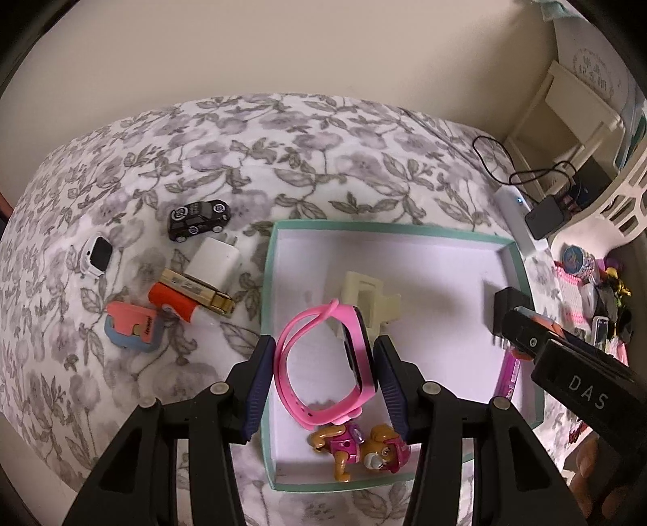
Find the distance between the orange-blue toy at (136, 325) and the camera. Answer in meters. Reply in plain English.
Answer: Roughly 0.180 m.
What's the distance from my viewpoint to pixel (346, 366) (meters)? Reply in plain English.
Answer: Depth: 0.203 m.
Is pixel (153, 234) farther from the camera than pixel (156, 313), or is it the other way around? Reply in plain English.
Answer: Farther: pixel (153, 234)
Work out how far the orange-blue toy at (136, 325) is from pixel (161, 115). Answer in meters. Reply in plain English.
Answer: I'd say 0.424 m.
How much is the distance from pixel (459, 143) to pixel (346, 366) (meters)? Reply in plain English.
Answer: My estimate is 0.428 m.
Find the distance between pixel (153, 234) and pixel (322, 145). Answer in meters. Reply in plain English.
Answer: ~0.245 m
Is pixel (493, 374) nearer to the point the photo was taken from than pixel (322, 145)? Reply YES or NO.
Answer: YES
